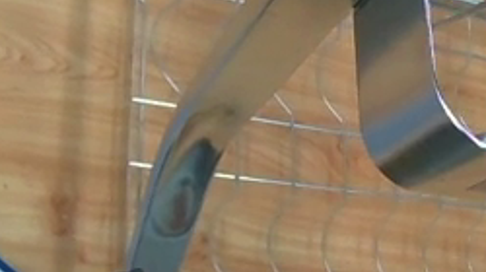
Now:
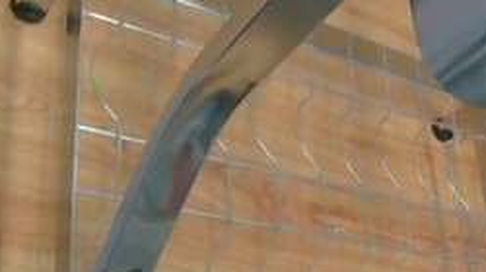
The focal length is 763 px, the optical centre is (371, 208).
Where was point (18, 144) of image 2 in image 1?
[90, 113]
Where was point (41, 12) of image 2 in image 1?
out of view
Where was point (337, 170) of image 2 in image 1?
hidden
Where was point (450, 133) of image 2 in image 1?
out of view
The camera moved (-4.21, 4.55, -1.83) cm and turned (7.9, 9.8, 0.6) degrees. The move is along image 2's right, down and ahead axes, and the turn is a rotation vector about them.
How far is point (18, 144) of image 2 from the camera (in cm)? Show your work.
Same point in image 1: (90, 113)
Lens distortion: small
With the camera's turn undone = (90, 113) rotated by (-7.9, -9.8, -0.6) degrees = (-68, 219)
Disparity in x = -68 - 18 = -86 px
Pixels from centre = -68 - 371 = -439 px
Depth = (focal length * move right - pixels from centre * move ahead) / disparity = (763 * (-4.21) - (-439) * (-1.83)) / (-86) = (-3212.23 - 803.37) / (-86) = -4015.6 / (-86) = 46.7 cm
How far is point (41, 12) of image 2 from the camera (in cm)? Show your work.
Same point in image 1: out of view, so can't triangulate
Estimated depth ≈ 50.9 cm
